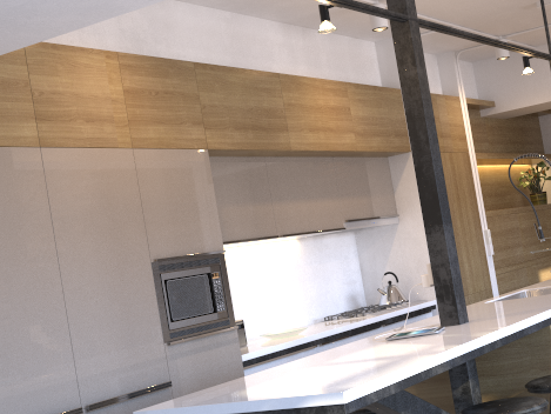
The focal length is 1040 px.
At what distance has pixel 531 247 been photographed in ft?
31.5

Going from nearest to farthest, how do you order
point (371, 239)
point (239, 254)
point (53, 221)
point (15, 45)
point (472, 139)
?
point (15, 45)
point (53, 221)
point (239, 254)
point (371, 239)
point (472, 139)

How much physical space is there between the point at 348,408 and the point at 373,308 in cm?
435

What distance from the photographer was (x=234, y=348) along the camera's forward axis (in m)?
5.59

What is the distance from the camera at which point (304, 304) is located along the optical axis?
7.33 m

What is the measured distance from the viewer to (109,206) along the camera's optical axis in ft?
16.4

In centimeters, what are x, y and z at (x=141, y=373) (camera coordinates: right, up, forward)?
(-62, -78, 497)

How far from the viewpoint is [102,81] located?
200 inches

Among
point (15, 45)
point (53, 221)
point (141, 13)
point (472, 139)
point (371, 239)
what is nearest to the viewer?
point (15, 45)

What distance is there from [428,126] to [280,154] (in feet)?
6.27

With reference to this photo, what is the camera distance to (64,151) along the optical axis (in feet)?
15.8

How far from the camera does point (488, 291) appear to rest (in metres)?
8.56

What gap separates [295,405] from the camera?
10.3 ft

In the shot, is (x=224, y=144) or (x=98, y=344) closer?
(x=98, y=344)

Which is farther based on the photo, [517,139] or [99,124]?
[517,139]

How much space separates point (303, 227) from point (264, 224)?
43 cm

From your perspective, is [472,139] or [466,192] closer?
[466,192]

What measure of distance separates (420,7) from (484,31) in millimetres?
1318

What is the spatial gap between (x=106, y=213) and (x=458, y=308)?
1.70m

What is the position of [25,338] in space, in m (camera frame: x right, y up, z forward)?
(-1.03, -0.54, 4.43)

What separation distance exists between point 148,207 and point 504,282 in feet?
15.0

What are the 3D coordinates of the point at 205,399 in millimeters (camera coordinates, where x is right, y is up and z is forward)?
(-233, -641, 3504)

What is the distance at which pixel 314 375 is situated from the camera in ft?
11.9
